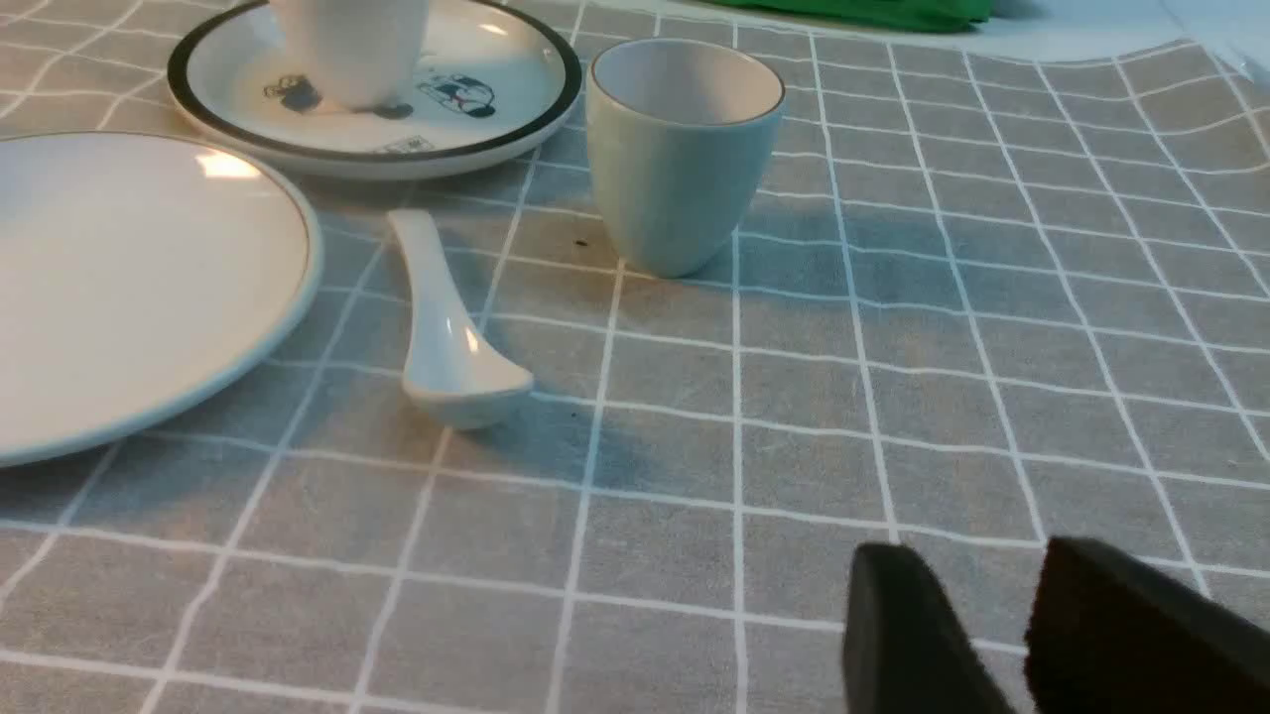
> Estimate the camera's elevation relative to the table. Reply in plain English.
It's 22.3 centimeters up.
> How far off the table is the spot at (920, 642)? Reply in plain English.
Its height is 14.3 centimeters.
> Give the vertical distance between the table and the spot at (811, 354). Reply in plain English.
It's 0.0 centimeters up.
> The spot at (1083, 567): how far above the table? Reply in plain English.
Its height is 13.7 centimeters.
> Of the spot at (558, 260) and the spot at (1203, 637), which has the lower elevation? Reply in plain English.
It's the spot at (558, 260).
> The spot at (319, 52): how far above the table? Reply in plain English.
Its height is 3.6 centimeters.
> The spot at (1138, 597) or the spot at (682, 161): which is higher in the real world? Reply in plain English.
It's the spot at (1138, 597).
